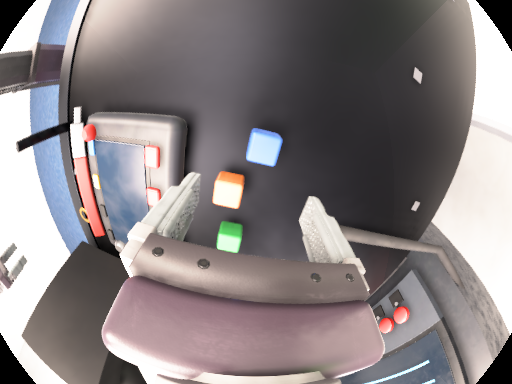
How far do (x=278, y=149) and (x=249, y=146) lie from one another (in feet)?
0.120

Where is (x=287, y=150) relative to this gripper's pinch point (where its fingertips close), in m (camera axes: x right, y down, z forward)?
(0.049, -0.068, 0.101)

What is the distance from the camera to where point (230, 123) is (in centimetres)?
23.5

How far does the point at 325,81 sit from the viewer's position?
20.3 centimetres

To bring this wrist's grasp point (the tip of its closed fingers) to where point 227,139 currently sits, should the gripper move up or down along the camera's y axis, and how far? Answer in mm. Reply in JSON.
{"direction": "up", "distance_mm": 82}

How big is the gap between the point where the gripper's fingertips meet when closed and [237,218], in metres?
0.167

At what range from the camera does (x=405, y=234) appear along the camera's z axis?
34.8 centimetres

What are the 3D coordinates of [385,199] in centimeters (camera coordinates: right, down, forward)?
(26.7, 1.5, 29.5)

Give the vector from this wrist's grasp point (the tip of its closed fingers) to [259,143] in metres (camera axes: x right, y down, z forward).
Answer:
(0.007, -0.065, 0.057)

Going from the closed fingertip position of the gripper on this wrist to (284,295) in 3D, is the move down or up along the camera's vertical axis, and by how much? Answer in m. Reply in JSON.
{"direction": "down", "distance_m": 0.029}

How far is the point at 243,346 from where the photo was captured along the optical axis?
0.034m

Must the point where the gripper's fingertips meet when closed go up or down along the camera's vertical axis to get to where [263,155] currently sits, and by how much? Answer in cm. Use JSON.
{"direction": "up", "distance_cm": 5.2}

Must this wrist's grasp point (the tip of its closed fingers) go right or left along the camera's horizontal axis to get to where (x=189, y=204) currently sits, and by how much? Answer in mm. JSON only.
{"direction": "left", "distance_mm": 45}

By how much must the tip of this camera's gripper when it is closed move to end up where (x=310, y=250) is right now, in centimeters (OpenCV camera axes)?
(4.3, 3.8, -3.1)

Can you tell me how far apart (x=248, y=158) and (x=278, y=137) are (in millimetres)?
46

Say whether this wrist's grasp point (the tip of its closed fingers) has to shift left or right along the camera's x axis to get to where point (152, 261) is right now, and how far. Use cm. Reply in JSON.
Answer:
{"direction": "left", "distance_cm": 3.4}

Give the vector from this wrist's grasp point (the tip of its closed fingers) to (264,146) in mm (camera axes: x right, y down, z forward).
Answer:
(13, -62, 59)

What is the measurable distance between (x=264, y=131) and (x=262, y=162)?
0.043 metres

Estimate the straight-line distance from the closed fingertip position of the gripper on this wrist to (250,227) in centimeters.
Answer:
17.9

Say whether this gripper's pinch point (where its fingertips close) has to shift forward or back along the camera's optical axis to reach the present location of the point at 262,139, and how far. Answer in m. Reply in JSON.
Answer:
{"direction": "forward", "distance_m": 0.055}
